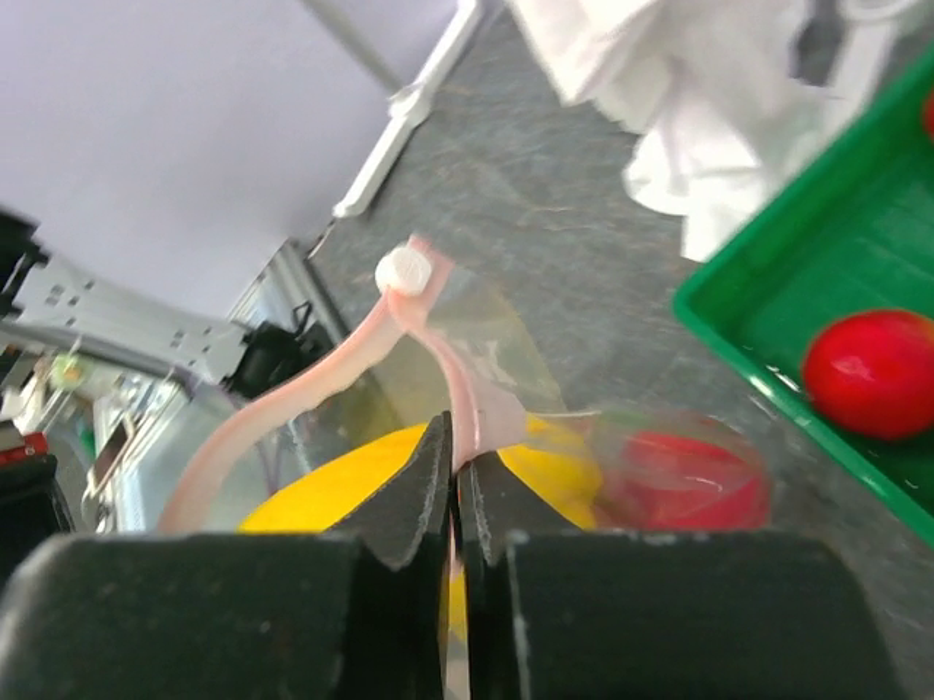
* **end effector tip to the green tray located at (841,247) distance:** 39 centimetres
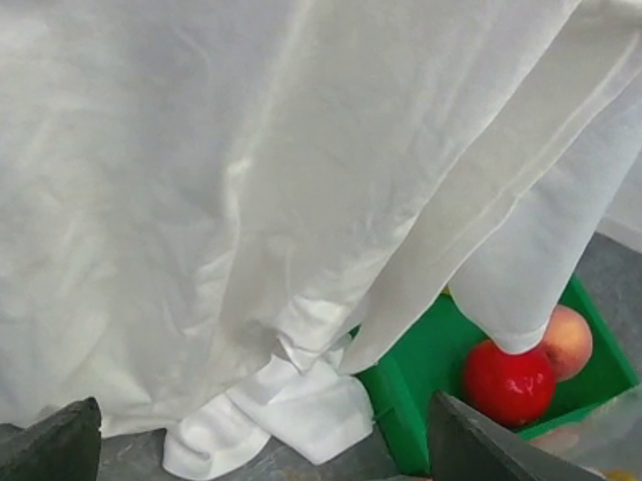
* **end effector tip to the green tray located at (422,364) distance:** 43 centimetres
